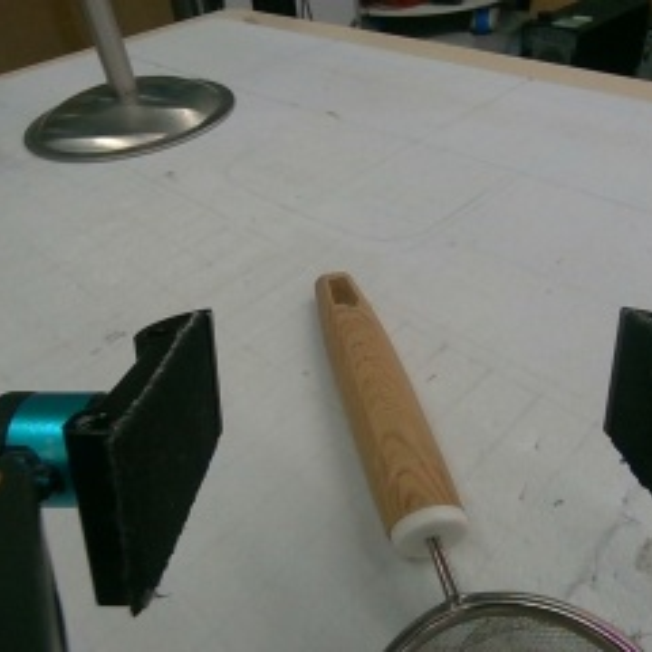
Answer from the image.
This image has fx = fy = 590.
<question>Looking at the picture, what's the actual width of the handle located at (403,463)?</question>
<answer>20 mm.</answer>
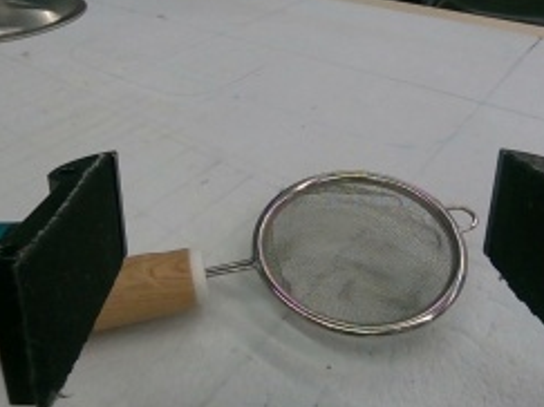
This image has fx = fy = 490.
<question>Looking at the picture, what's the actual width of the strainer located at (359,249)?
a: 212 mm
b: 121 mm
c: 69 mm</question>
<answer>c</answer>
